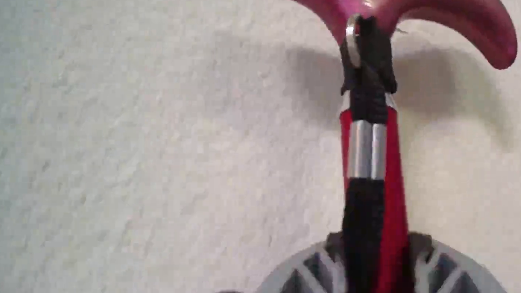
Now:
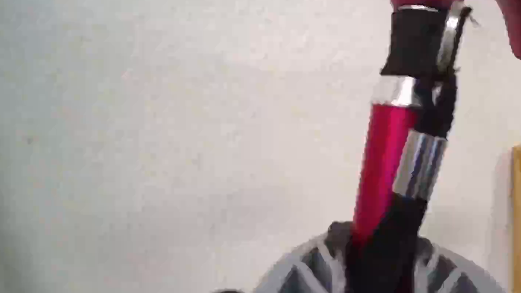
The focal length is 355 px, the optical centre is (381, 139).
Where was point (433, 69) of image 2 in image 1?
moved
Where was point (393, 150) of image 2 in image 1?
moved
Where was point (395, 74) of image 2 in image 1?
moved
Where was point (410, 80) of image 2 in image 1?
moved
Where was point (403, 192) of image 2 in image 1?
moved
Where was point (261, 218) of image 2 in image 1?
[130, 144]
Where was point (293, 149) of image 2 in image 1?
[186, 10]
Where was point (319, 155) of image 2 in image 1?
[237, 23]
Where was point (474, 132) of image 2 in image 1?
hidden
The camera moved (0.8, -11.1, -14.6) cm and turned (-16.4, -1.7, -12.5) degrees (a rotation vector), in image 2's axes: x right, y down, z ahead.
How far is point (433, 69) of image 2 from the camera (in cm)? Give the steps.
Match in image 1: it moved, so can't triangulate
Estimated depth ≈ 8.7 cm
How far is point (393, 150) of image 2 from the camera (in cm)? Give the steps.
Match in image 1: it moved, so can't triangulate
Estimated depth ≈ 9.5 cm
